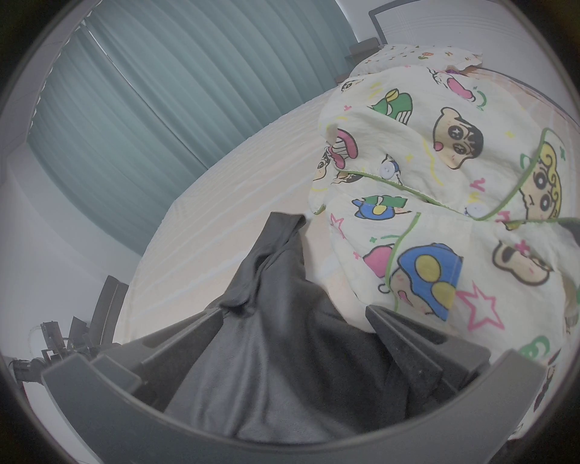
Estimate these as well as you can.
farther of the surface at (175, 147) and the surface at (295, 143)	surface at (175, 147)
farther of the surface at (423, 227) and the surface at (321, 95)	surface at (321, 95)
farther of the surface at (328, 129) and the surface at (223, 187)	surface at (223, 187)
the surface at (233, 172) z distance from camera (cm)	50.1
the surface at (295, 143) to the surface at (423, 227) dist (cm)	37.1
